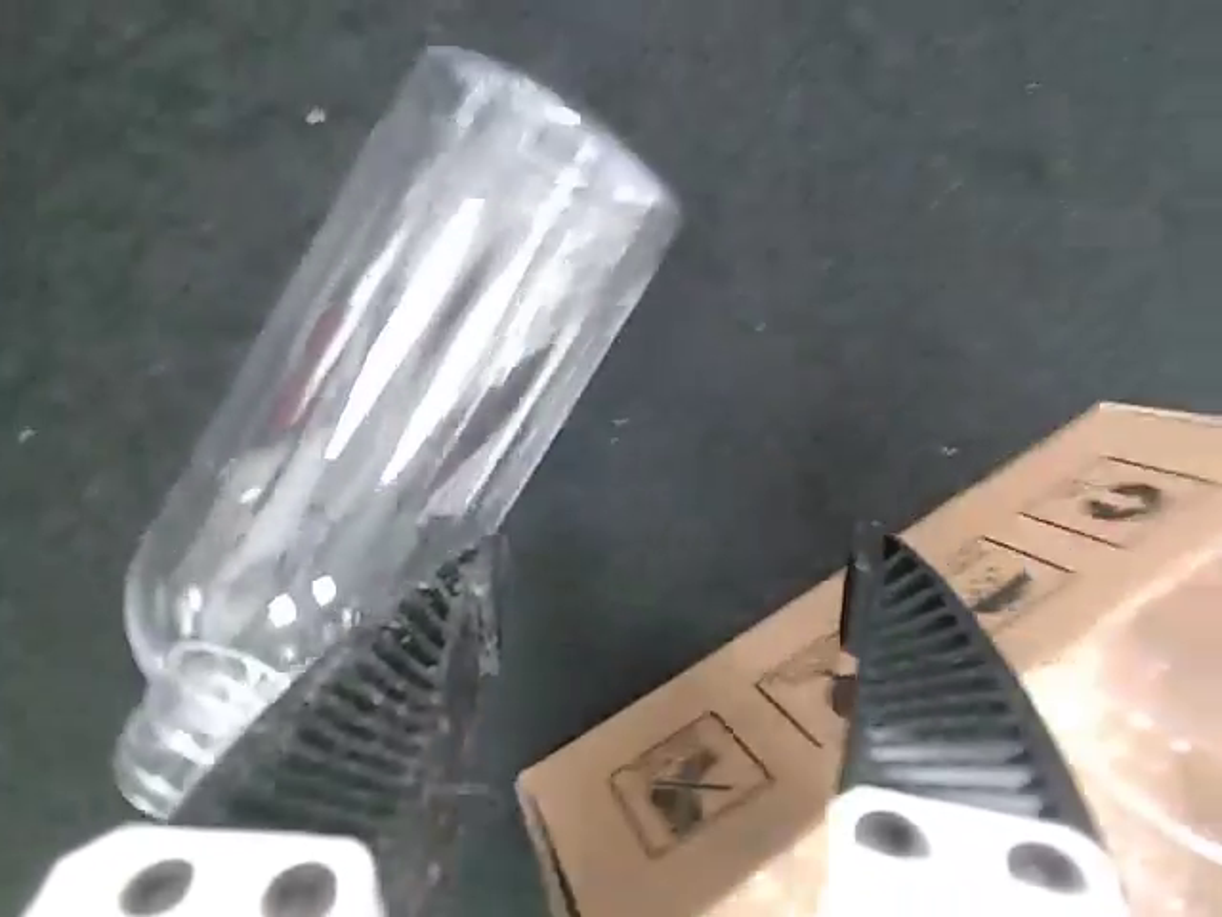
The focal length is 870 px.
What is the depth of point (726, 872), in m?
0.120
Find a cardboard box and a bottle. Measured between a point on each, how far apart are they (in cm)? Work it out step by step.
Cardboard box: pixel (680, 810), depth ≈ 13.4 cm
Bottle: pixel (493, 237), depth ≈ 14.0 cm
Offset in the image plane ≈ 9.4 cm
Depth offset = 14.0 - 13.4 = 0.6 cm
Total distance = sqrt(offset in the image plane^2 + depth offset^2) = sqrt(9.4^2 + 0.6^2) = 9.4 cm
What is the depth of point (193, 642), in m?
0.139
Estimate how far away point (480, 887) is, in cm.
16.6
